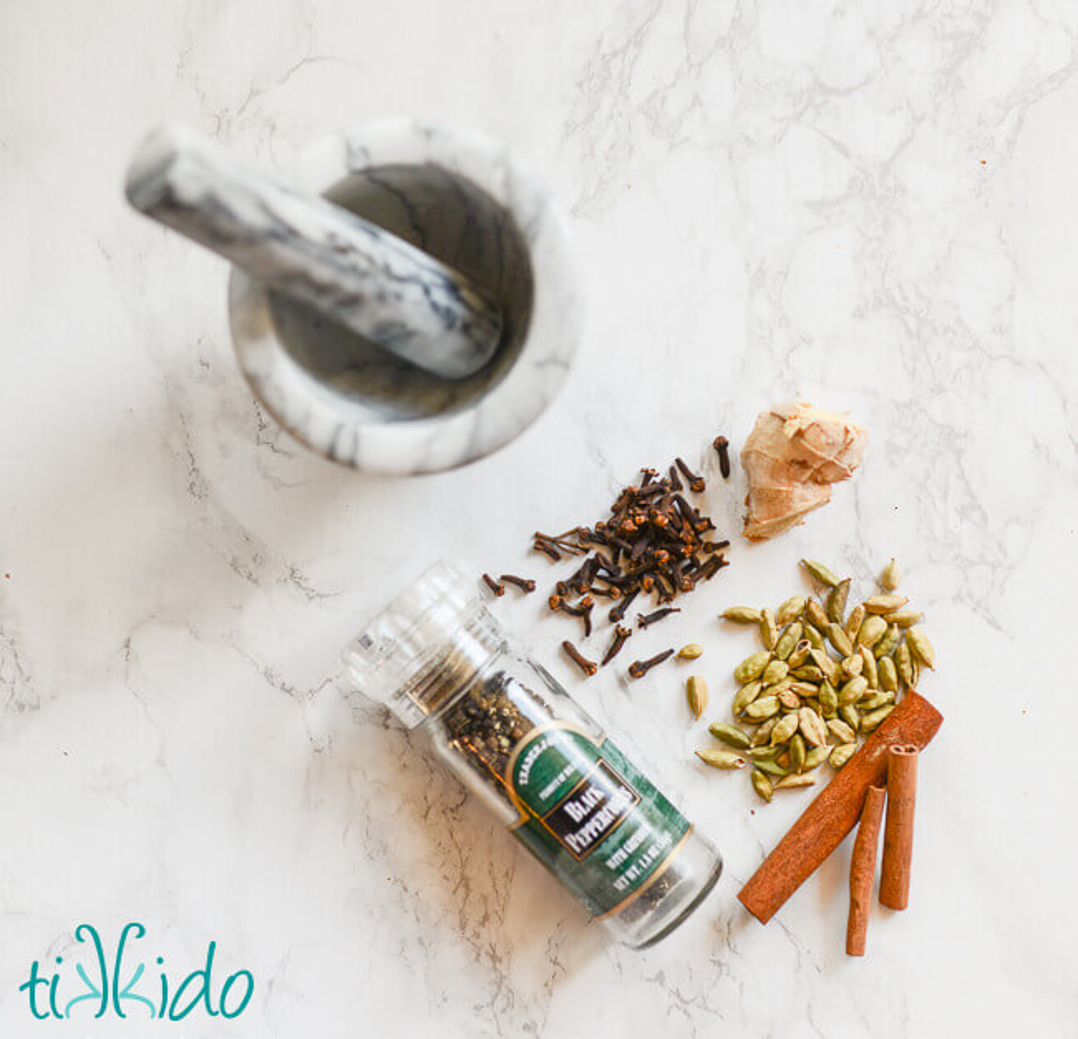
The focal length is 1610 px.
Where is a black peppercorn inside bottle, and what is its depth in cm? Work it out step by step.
Pixel: (534, 758)
Endpoints: (388, 608), (687, 913)
Span in pixels = √((687 - 388)² + (913 - 608)²) = 427 px
Real span ≈ 12.7 cm
Depth = focal length × real span / span in pixels = 1610 × 12.7 / 427 = 47.9 cm
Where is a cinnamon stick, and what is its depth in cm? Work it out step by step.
Pixel: (836, 809)
Endpoints: (750, 912), (926, 700)
Span in pixels = √((926 - 750)² + (912 - 700)²) = 276 px
Real span ≈ 8.7 cm
Depth = focal length × real span / span in pixels = 1610 × 8.7 / 276 = 50.7 cm
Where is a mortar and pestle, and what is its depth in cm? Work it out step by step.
Pixel: (382, 285)
Endpoints: (133, 159), (561, 381)
Span in pixels = √((561 - 133)² + (381 - 159)²) = 482 px
Real span ≈ 12.5 cm
Depth = focal length × real span / span in pixels = 1610 × 12.5 / 482 = 41.8 cm
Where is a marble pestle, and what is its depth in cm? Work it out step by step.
Pixel: (315, 254)
Endpoints: (136, 154), (495, 347)
Span in pixels = √((495 - 136)² + (347 - 154)²) = 408 px
Real span ≈ 9.7 cm
Depth = focal length × real span / span in pixels = 1610 × 9.7 / 408 = 38.3 cm
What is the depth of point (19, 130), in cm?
49.6
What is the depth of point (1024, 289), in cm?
51.6
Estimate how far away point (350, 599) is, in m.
0.50
